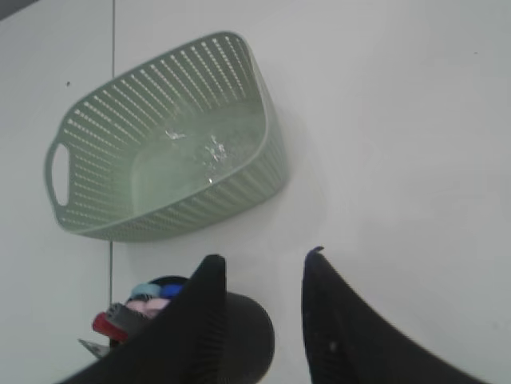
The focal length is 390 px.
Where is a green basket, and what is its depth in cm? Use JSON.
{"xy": [81, 127], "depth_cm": 40.9}
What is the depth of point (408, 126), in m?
0.35
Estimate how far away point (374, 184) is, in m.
0.34
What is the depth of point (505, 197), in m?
0.30
